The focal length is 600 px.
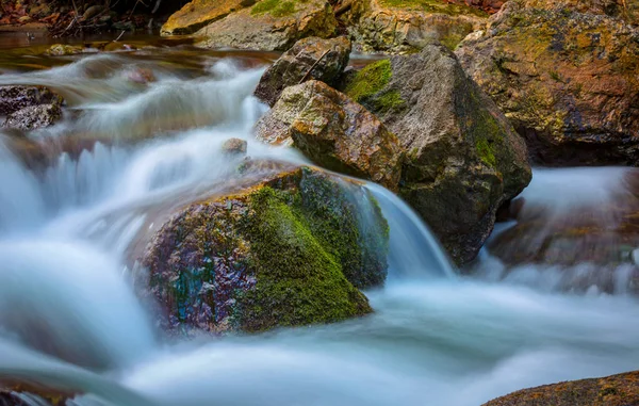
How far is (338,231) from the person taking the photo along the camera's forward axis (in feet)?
13.8

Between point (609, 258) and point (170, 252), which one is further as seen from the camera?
point (609, 258)

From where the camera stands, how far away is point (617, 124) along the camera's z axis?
6.37 meters

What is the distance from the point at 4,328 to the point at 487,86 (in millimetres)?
5381

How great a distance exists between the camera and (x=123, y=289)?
3578 mm

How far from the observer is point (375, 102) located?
576cm

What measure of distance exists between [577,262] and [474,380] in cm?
219

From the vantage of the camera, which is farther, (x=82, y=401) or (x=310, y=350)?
(x=310, y=350)

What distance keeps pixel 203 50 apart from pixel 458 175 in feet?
21.5

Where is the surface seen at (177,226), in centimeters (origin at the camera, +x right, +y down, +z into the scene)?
(-84, 14, 354)

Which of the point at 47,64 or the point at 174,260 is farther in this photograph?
the point at 47,64

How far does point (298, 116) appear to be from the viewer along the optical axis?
4.80 metres

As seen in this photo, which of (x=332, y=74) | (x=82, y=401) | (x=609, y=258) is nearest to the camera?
(x=82, y=401)

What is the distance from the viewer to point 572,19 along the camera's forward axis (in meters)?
6.81

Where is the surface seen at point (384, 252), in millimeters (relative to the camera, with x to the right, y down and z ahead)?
(490, 366, 4484)

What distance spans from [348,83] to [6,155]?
3.38 meters

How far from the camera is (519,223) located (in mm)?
5609

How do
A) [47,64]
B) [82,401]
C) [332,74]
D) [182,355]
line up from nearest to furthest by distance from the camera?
[82,401]
[182,355]
[332,74]
[47,64]

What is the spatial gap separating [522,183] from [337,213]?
215cm

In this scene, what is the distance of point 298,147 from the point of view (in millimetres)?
4941

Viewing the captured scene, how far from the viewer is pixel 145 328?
343cm

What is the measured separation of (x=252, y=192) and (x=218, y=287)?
64 cm

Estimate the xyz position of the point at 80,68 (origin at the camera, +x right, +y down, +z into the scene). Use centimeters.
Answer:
(-303, -170, 760)
